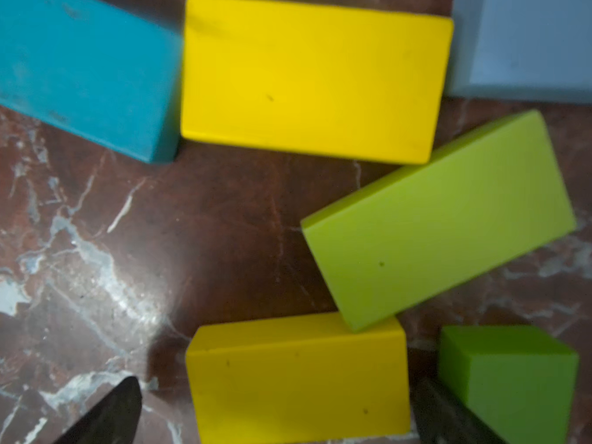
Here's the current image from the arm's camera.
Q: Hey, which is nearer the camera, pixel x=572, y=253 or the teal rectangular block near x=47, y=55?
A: teal rectangular block near x=47, y=55
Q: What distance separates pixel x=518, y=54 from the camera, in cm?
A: 6.9
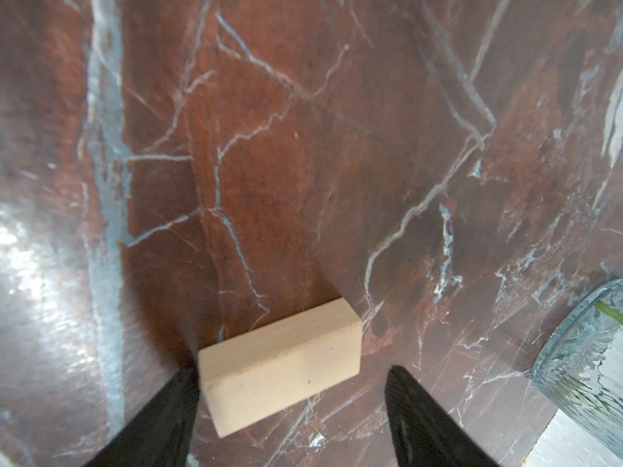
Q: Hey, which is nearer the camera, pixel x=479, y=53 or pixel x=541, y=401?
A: pixel x=479, y=53
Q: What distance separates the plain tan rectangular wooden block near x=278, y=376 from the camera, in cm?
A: 9.1
